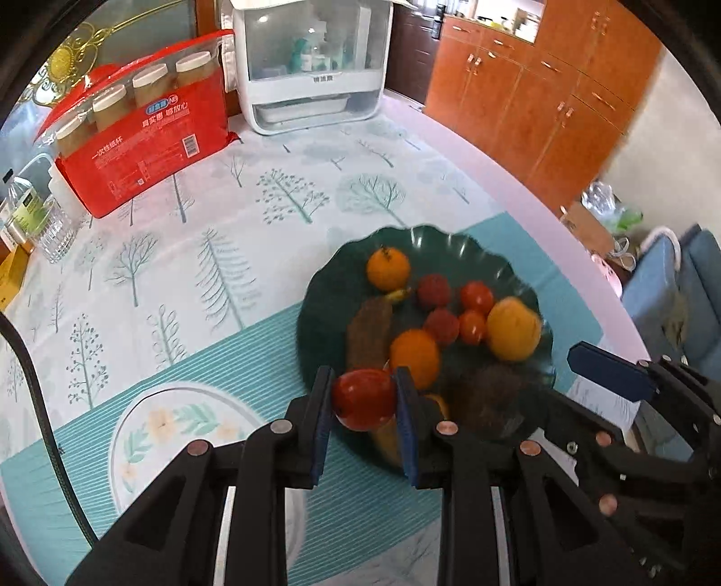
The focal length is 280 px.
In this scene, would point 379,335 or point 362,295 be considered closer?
point 379,335

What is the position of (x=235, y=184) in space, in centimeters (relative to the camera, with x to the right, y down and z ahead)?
(-17.1, -16.8, 33.2)

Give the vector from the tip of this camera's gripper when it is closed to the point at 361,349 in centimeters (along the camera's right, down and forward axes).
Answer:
(0.2, -0.3, 6.9)

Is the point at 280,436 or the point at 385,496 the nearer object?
the point at 280,436

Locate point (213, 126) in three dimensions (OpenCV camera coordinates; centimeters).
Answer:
(-23.3, -28.7, 33.2)

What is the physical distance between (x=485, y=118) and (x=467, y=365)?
191.4cm

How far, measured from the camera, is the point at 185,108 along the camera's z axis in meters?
0.264

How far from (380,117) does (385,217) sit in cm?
31.1

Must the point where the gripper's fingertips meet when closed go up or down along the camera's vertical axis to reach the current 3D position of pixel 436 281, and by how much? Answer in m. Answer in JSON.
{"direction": "up", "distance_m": 0.056}

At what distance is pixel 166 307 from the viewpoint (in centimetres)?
23.8

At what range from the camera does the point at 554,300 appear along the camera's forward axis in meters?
0.284

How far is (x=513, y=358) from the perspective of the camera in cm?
21.0

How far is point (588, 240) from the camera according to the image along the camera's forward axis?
1052mm

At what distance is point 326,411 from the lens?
0.094m

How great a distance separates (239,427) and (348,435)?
0.092m

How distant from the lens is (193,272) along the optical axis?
261 mm

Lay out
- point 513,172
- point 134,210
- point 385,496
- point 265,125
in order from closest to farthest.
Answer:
point 385,496, point 134,210, point 265,125, point 513,172

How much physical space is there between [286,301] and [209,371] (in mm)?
97

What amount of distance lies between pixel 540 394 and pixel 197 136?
502 millimetres

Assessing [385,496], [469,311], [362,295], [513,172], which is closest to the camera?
[385,496]

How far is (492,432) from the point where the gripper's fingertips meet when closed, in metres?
0.115

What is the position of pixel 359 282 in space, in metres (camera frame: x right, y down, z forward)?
(0.000, -0.021, 0.255)

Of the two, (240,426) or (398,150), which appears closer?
(240,426)

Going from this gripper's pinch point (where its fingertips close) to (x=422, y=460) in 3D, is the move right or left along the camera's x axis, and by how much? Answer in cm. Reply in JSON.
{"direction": "right", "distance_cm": 1.8}

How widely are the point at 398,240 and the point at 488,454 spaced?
231mm

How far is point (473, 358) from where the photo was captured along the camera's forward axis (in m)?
0.230

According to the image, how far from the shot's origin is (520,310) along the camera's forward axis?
20.6cm
